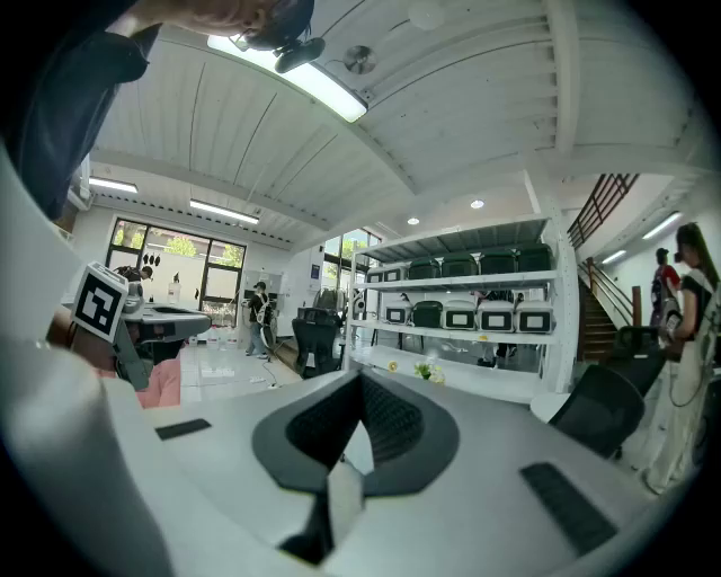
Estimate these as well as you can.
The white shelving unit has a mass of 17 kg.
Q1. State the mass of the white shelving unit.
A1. 17 kg

Q2. Of point (444, 362) and point (491, 234), which is a longer way from the camera?
A2. Point (444, 362)

Q3. What's the camera's distance to point (361, 269) in m? Round it.
A3. 6.9 metres

Q4. Let me know the depth of the plant at (426, 370). Report lengths in m. Round it.
A4. 1.0 metres

Q5. What's the distance to point (459, 219) from the camera position in m? Round it.
A5. 4.5 metres

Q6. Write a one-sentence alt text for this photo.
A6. A fisheye view from a gripper shows a bright white room with a metal shelf of cases, office chairs and several people.

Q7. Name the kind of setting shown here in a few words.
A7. A bright indoor workshop or lab

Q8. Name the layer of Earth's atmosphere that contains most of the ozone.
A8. The stratosphere

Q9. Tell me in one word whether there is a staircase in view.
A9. Yes

